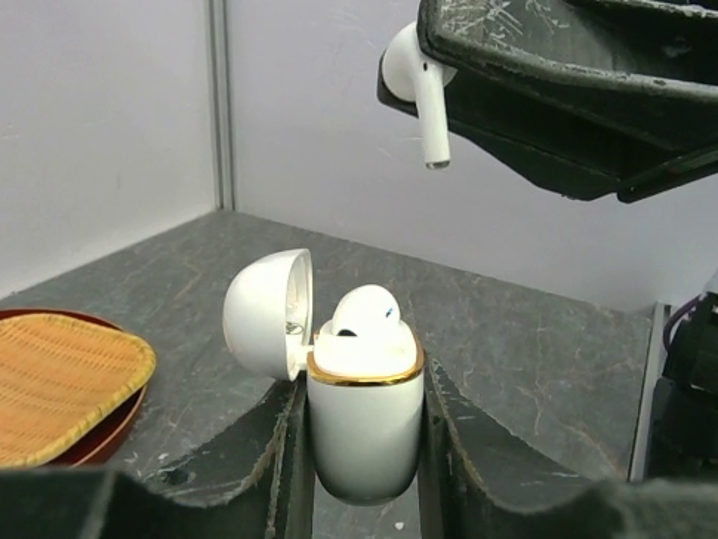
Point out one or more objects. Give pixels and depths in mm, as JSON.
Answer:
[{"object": "charging case", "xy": [366, 447], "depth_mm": 103}]

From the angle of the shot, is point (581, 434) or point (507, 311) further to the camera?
point (507, 311)

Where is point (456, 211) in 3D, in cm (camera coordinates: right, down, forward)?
(14.4, -8.6, 85.7)

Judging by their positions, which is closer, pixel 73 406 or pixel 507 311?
pixel 73 406

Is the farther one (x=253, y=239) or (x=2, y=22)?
(x=253, y=239)

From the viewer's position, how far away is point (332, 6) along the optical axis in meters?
0.85

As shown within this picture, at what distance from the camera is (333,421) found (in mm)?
104

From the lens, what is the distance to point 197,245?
875 millimetres

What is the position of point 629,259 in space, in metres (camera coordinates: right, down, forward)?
(0.364, -0.013, 0.768)

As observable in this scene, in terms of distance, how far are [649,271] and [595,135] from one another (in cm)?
69.6

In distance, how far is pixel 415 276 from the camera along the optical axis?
0.82 m

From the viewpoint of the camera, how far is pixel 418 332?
2.232 feet

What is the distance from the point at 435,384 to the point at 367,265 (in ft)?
2.36

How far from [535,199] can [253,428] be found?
760 millimetres

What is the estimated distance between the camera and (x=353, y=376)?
10.2 cm

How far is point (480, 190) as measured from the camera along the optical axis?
83.1 centimetres

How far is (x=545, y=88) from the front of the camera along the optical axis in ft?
0.41

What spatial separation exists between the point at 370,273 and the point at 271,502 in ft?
2.44
